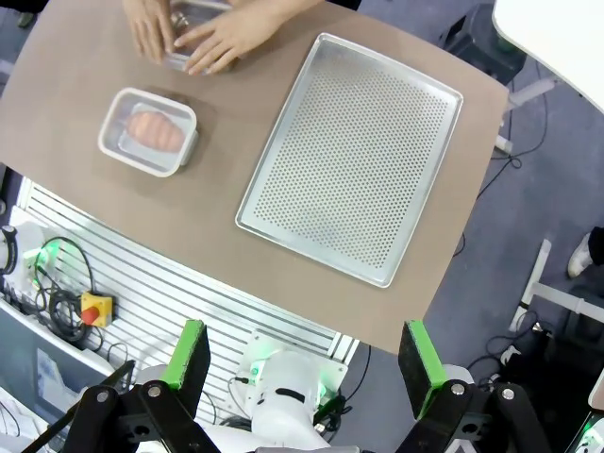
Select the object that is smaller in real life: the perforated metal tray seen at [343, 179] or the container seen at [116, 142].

The container

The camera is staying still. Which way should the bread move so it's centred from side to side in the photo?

Right

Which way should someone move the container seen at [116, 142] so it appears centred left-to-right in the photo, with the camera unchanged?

Right

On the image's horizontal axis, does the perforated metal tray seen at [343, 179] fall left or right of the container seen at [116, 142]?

Right

